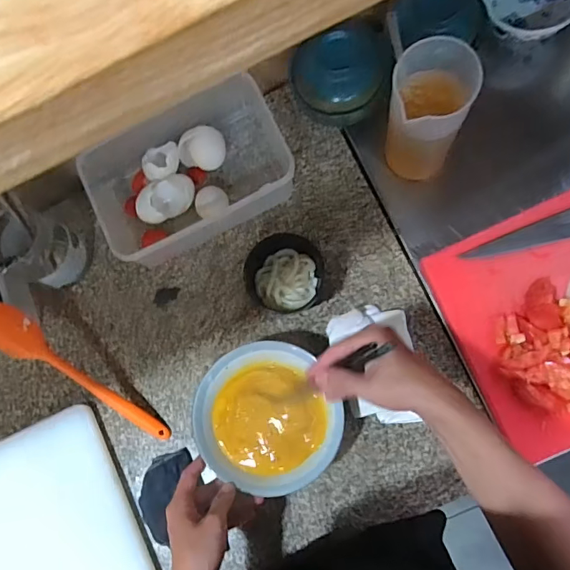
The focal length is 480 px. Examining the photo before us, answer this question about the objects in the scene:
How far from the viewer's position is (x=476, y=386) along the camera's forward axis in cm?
58.2

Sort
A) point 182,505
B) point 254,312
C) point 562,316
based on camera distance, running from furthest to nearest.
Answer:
point 254,312, point 562,316, point 182,505

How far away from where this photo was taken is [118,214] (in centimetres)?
70.1

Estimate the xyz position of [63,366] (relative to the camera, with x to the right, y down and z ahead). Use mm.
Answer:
(-290, 110, 617)

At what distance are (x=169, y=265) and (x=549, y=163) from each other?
21.16 inches

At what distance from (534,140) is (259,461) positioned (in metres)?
0.59

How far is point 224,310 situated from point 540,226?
412 mm

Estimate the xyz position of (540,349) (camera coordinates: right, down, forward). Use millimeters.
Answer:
(293, 77, 543)

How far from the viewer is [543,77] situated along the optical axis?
72.3 centimetres

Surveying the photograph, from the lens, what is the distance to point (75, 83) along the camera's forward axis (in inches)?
3.91

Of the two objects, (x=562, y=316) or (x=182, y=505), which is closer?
(x=182, y=505)

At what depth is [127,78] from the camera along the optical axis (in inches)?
4.06

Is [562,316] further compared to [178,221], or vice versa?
[178,221]

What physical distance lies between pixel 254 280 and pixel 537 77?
496mm

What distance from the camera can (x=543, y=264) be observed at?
0.59 meters

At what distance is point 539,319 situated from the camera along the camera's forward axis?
0.56 metres

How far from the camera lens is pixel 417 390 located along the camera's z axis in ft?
1.47

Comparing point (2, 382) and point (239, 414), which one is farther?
point (2, 382)

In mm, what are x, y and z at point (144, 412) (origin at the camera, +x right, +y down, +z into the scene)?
(-191, 176, 632)

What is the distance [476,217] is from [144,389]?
514 millimetres

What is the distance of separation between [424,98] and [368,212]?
152 millimetres

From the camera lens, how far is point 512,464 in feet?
1.29

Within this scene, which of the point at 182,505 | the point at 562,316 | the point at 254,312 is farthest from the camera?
the point at 254,312
